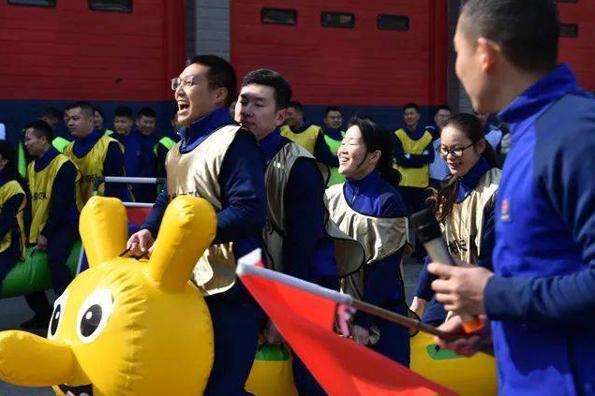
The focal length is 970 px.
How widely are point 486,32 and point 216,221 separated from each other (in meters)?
1.63

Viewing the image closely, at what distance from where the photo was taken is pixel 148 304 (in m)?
3.51

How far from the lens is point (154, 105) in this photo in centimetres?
1372

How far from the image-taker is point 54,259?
798 cm

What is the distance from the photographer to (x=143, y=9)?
13.5m

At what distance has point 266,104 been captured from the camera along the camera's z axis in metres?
4.19

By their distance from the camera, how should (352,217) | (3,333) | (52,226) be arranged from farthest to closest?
(52,226)
(352,217)
(3,333)

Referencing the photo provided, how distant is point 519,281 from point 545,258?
84 mm

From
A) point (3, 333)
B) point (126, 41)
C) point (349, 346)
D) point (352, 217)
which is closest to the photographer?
point (349, 346)

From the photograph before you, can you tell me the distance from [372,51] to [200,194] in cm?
1239

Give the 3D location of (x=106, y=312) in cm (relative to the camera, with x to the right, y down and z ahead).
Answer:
(-70, 42, 353)

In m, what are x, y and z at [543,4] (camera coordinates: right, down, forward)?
(0.54, -0.42, 2.13)

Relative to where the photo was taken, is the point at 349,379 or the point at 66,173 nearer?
the point at 349,379

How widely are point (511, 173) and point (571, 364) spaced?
1.41 ft

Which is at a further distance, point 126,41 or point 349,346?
point 126,41

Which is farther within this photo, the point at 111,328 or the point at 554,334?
the point at 111,328

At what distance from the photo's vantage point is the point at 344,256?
14.4 feet

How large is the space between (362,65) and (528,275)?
1386cm

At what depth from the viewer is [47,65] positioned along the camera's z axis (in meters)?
12.8

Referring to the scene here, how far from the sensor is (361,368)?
2.73 meters

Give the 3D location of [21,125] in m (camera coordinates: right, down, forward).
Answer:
(-3.59, -0.94, 12.53)

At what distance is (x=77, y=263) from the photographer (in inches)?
320

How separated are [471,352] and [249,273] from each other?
0.58 meters
